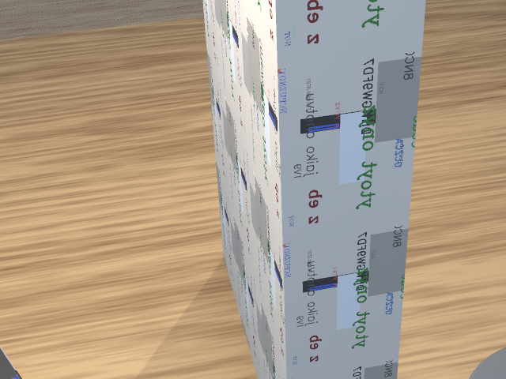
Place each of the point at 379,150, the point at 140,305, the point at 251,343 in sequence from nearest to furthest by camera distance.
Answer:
the point at 379,150, the point at 251,343, the point at 140,305

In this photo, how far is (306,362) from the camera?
1.236 feet

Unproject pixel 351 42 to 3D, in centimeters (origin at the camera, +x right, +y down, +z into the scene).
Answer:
(3.5, -5.2, 29.3)

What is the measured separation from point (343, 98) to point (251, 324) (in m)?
0.217

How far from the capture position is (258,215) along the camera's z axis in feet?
1.278

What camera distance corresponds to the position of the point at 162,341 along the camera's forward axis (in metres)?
0.523

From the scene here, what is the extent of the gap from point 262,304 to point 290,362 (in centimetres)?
5.3

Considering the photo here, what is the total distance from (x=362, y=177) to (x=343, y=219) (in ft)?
0.068

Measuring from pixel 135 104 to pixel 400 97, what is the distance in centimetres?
51.0

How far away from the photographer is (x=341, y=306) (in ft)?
1.188

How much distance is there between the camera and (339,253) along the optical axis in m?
0.345

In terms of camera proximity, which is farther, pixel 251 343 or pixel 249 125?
pixel 251 343

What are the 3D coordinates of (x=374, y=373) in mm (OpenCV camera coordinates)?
(57, 87, 390)

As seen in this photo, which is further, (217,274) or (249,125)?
(217,274)

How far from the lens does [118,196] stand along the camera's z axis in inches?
26.03

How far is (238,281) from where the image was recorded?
0.518 meters

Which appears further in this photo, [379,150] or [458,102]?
[458,102]

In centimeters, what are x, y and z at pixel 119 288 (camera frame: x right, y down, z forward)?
(-9.1, 6.8, 56.7)

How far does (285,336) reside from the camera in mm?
365

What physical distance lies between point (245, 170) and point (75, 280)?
21.6 cm

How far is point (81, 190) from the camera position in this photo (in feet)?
2.198

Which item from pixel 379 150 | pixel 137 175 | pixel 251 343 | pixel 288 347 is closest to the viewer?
pixel 379 150

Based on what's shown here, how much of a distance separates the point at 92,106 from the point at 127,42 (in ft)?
0.487
